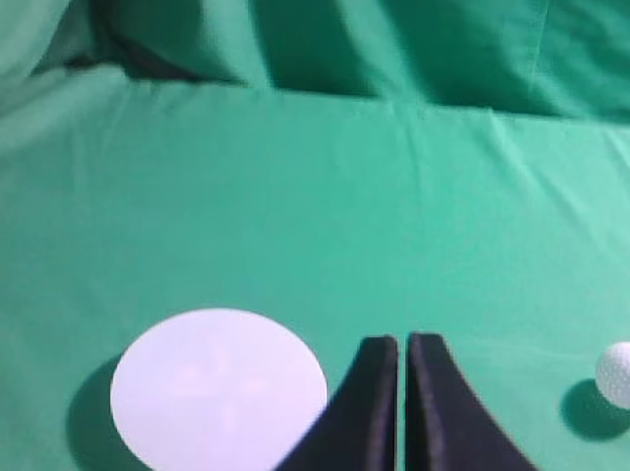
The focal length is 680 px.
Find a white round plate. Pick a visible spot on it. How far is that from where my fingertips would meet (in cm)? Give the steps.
Where the fingertips would meet: at (407, 385), depth ≈ 12.0 cm
White round plate: at (218, 390), depth ≈ 39.0 cm
Ahead = object depth - fingertip depth = 39.0 - 12.0 = 27.0 cm
Right of the fingertips ≈ -10.3 cm
Down from the fingertips ≈ 7.3 cm
Straight-line distance = sqrt(ahead^2 + right^2 + down^2) = sqrt(27.0^2 + (-10.3)^2 + 7.3^2) = 29.8 cm
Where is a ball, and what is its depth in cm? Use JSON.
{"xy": [629, 368], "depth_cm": 41.3}
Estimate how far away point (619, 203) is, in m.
0.642
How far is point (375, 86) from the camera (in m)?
0.760
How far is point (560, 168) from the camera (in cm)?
68.1
